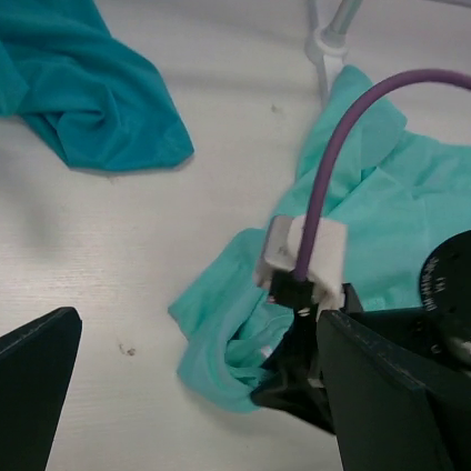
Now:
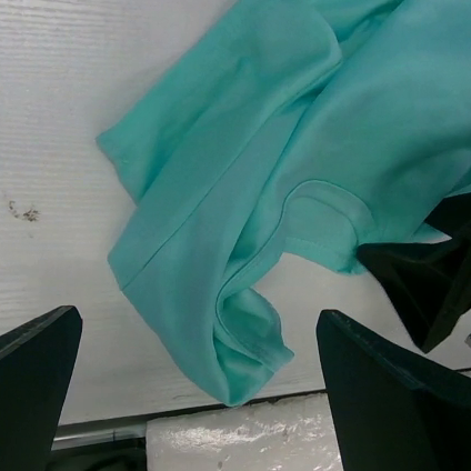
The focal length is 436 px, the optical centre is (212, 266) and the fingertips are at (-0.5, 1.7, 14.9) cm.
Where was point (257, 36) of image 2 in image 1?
[245, 252]
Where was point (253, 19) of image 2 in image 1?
[243, 244]
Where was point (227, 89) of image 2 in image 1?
[235, 278]
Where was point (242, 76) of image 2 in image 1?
[242, 271]
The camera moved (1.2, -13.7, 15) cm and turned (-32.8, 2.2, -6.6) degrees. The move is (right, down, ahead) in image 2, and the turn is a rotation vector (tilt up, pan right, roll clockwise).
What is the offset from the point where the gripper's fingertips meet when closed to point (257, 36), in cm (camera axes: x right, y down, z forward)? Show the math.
Same point in image 1: (245, 252)
Lens distortion: small
Without the rotation = (245, 252) rotated by (32.8, -2.2, 6.6) degrees = (251, -30)
Disparity in y = -30 - 36 = -66 px
Pixels from centre = -30 - 266 = -296 px
Depth = (focal length · move down - pixels from centre · move ahead) / disparity = (436 · (-13.7) - (-296) · 15) / (-66) = (-5973.2 - (-4440)) / (-66) = -1533.2 / (-66) = 23.2 cm
Right of the camera ≈ 2.4 cm
Down from the camera ≈ -12.4 cm
Offset = (right, down, depth) - fingertips = (2.4, -12.4, 23.2) - (-0.5, 1.7, 14.9) = (2.9, -14.1, 8.3) cm
Between the fingers? no
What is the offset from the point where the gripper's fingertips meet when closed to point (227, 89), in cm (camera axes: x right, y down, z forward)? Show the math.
Same point in image 1: (235, 278)
Lens distortion: small
Without the rotation = (235, 278) rotated by (32.8, -2.2, 6.6) degrees = (235, 5)
Disparity in y = 5 - 89 = -84 px
Pixels from centre = 5 - 266 = -261 px
Depth = (focal length · move down - pixels from centre · move ahead) / disparity = (436 · (-13.7) - (-261) · 15) / (-84) = (-5973.2 - (-3915)) / (-84) = -2058.2 / (-84) = 24.5 cm
Right of the camera = (x - centre x) · depth / focal length = (227 - 212) · 24.5 / 436 = 0.8 cm
Down from the camera = (y - centre y) · depth / focal length = (89 - 266) · 24.5 / 436 = -9.9 cm
Offset = (right, down, depth) - fingertips = (0.8, -9.9, 24.5) - (-0.5, 1.7, 14.9) = (1.3, -11.6, 9.6) cm
Between the fingers? no
